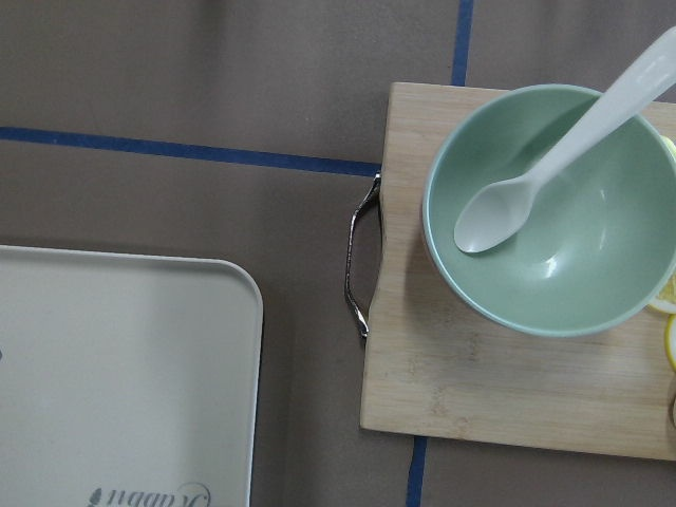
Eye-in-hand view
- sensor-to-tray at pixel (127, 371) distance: 0.35 m
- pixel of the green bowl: (550, 211)
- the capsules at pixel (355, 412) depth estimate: Capsules not visible
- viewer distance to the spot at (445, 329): 0.33 m
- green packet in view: Nope
